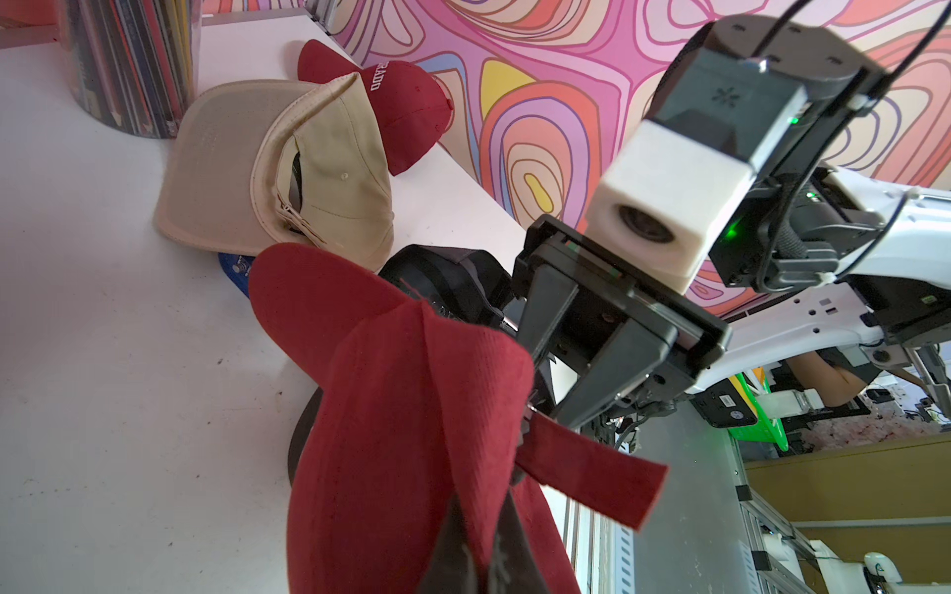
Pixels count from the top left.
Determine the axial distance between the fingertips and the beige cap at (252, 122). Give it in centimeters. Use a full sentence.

The approach-axis offset between the TCP and the beige cap at (252, 122) is 29.9 cm.

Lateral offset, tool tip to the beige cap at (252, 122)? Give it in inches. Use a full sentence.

Laterally, the beige cap at (252, 122) lies away from the gripper tips by 8.6 in left.

